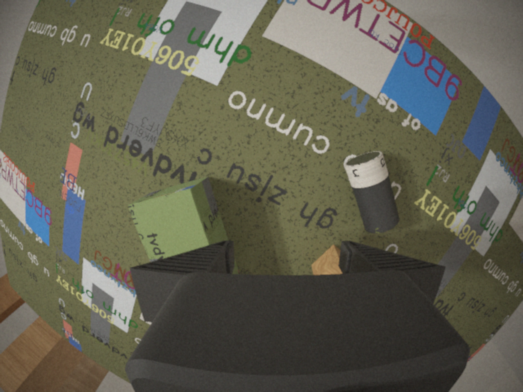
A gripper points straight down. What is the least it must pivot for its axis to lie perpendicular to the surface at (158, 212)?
Approx. 0 deg
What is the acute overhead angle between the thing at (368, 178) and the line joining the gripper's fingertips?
Approx. 66 deg
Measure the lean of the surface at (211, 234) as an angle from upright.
Approx. 1 deg
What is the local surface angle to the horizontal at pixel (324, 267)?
Approx. 89 deg
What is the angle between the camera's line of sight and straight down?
Approx. 17 deg
